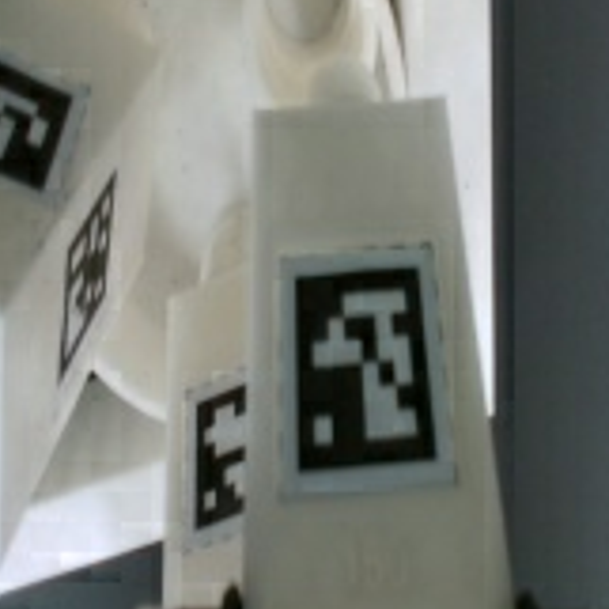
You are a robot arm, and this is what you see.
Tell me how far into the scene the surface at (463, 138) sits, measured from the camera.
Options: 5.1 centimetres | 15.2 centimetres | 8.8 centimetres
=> 15.2 centimetres
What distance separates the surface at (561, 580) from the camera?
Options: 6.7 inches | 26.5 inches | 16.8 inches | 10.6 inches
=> 10.6 inches
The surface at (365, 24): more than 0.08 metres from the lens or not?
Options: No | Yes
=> Yes
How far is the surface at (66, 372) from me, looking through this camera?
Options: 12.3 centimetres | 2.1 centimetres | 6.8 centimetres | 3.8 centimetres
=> 12.3 centimetres
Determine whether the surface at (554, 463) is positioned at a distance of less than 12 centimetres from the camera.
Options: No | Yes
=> No
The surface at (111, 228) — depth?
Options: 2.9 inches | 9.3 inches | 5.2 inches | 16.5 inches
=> 5.2 inches
